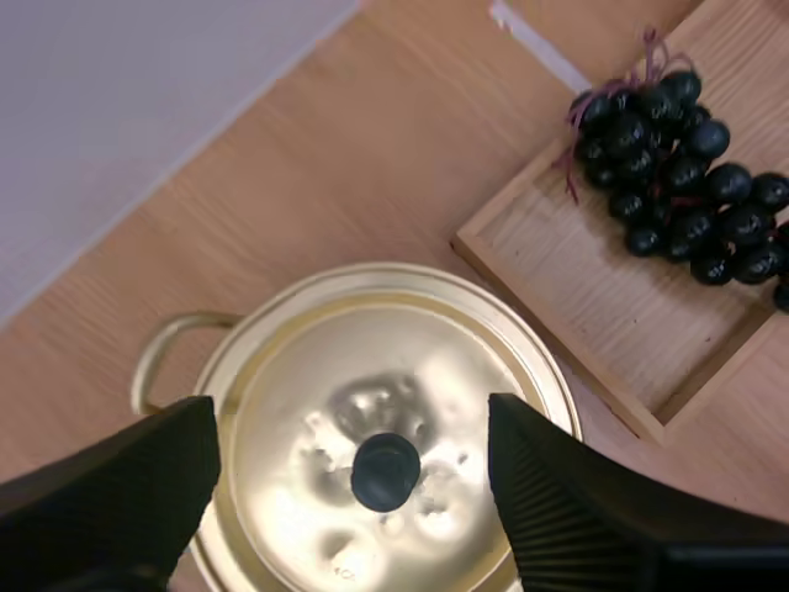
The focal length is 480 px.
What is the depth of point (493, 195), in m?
0.291
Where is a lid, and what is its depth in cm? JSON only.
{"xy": [432, 369], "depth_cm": 20.8}
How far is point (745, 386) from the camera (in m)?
0.281
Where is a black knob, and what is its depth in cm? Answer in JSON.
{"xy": [384, 471], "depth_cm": 17.6}
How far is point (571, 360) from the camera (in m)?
0.270
